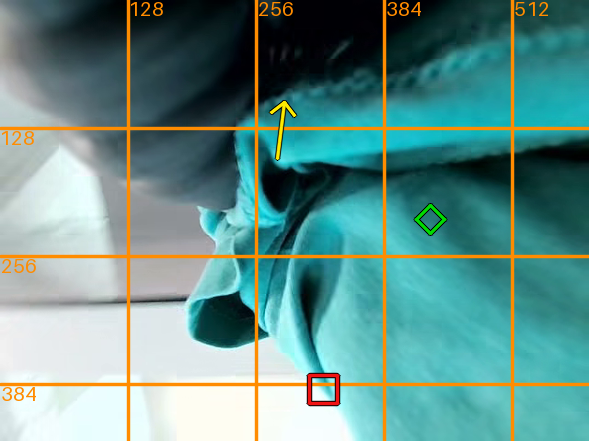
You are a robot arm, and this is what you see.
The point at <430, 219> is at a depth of 66mm.
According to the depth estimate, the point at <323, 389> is 82mm from the camera.
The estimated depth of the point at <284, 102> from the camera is 67mm.
